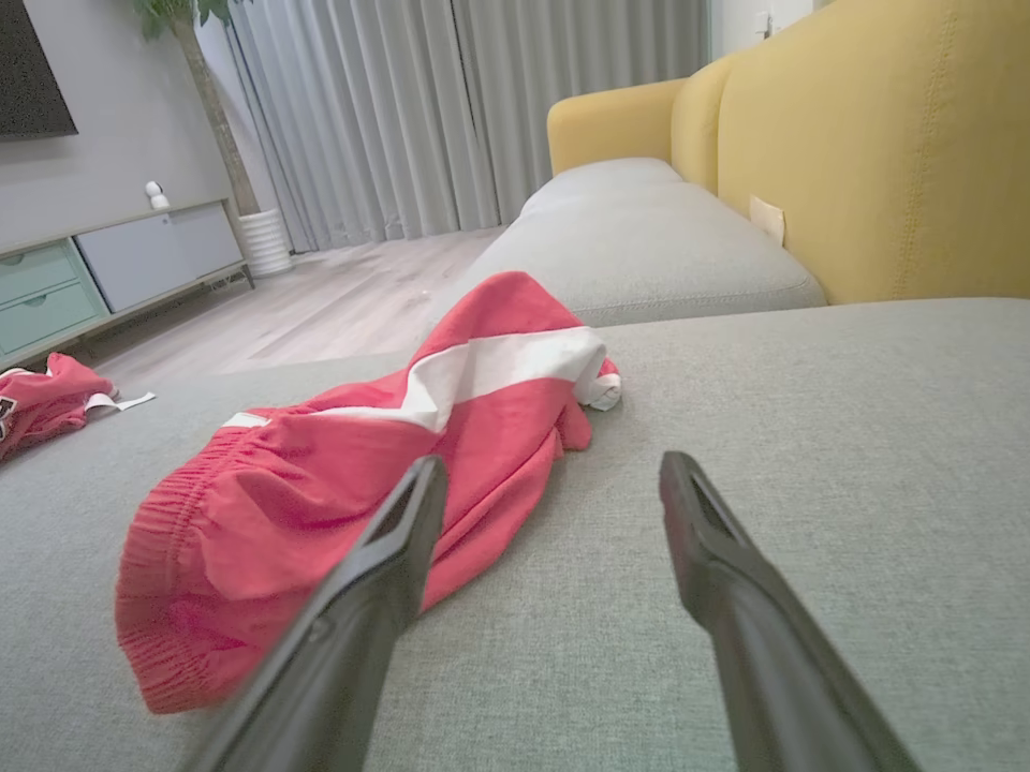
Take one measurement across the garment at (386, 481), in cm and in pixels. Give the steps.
Real size ≈ 24.8 cm
Opposite edges: (117, 628), (607, 361)
Apparent size = √((607 − 117)² + (628 − 361)²) = 558 px
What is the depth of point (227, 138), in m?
3.06
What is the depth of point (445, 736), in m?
0.18
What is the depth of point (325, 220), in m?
3.95
